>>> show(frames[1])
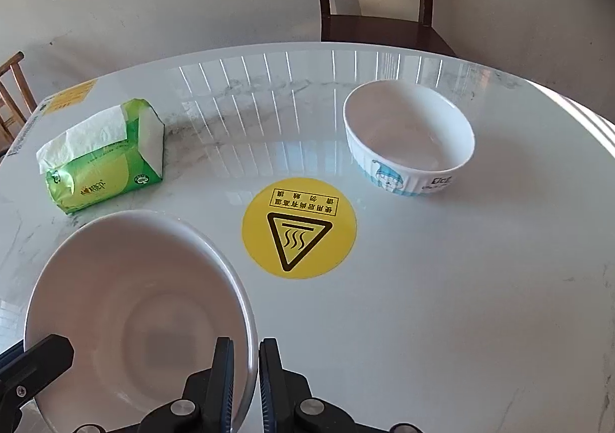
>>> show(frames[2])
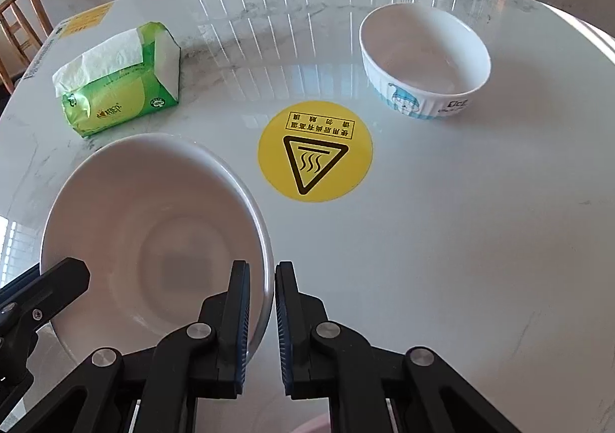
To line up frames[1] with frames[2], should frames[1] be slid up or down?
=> Up.
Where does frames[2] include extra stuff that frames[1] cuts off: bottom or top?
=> Bottom.
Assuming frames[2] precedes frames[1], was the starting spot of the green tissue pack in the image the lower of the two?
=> No.
